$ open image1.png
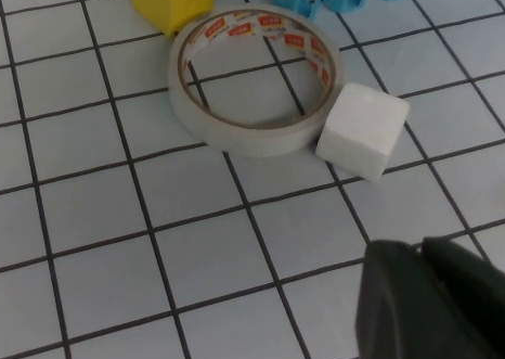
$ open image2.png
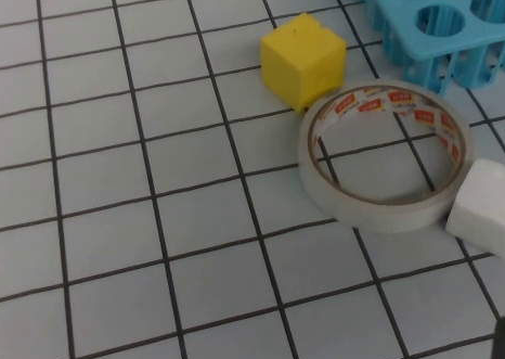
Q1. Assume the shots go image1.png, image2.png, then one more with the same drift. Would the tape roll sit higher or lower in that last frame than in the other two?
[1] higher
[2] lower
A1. [2] lower

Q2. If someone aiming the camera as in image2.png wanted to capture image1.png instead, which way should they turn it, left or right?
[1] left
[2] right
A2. [2] right

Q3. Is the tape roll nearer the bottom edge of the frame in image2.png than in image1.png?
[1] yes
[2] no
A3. [1] yes

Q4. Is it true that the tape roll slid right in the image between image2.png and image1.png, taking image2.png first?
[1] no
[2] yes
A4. [1] no

